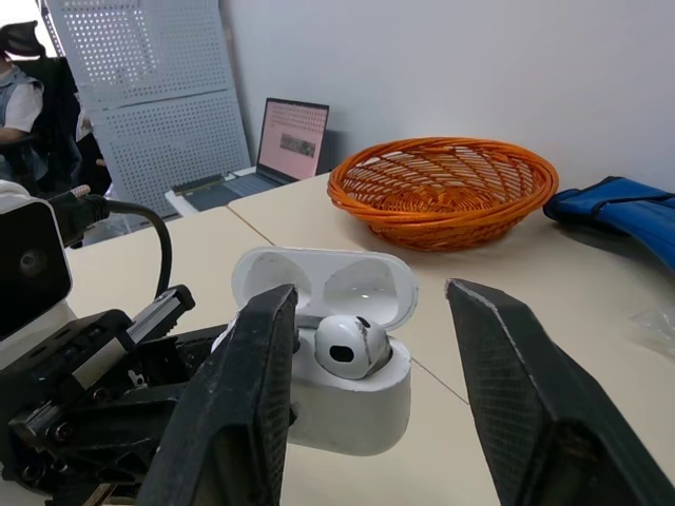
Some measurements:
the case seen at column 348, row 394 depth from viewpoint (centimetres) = 9.9
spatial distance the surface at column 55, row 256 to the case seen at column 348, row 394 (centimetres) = 11.2
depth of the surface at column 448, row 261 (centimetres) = 45.9
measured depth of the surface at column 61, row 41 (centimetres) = 106.5
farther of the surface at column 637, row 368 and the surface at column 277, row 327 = surface at column 637, row 368
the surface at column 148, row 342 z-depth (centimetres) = 14.8
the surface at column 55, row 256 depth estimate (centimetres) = 13.9
